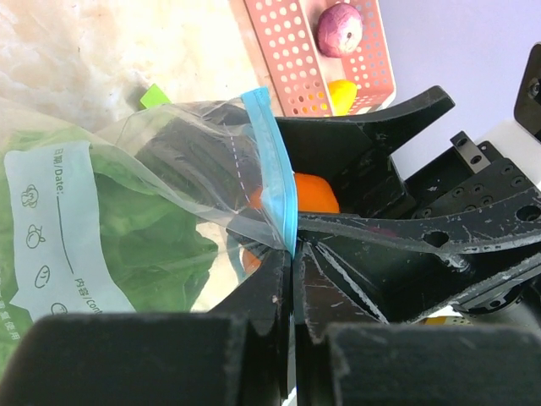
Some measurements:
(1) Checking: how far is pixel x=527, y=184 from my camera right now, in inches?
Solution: 5.8
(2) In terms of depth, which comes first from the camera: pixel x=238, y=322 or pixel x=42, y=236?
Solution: pixel x=238, y=322
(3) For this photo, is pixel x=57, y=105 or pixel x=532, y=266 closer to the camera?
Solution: pixel x=532, y=266
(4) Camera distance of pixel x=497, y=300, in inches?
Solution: 7.7
